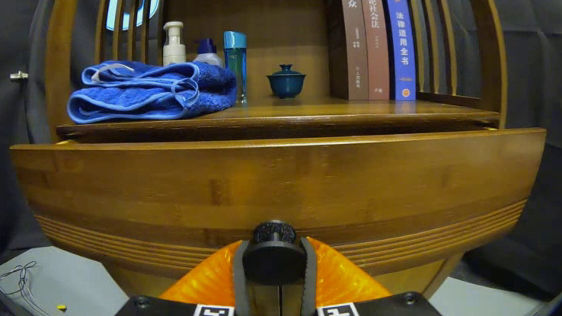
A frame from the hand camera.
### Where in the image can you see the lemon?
I'd need a view that shows the lemon, and this one doesn't.

### Give the pixel coordinates of a round ridged knob.
(274, 252)

### Please tell me the depth of the spot at (76, 205) as seen from the camera.
Depth: 164 millimetres.

### I'd like the distance from the camera to the spot at (308, 157).
It's about 150 millimetres away.

